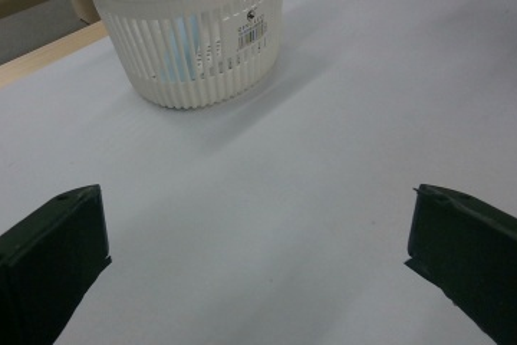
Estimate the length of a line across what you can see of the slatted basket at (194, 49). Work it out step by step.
True size ~ 13.6 cm
Opposite edges: (118, 54), (276, 54)
Size in pixels = 276 - 118 = 158 px
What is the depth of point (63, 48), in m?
0.411
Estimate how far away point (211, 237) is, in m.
0.196
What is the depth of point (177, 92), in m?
0.257
